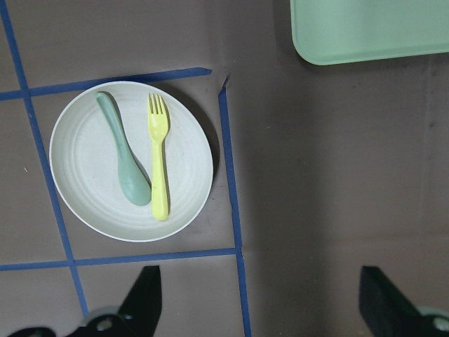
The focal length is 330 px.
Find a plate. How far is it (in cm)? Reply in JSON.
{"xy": [83, 152], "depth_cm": 41.3}
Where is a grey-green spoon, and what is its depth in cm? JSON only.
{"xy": [135, 185], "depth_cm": 41.3}
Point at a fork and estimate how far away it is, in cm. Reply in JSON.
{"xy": [158, 117], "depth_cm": 38.8}
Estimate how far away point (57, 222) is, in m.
0.449
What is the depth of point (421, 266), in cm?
43.7
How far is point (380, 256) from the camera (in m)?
0.436
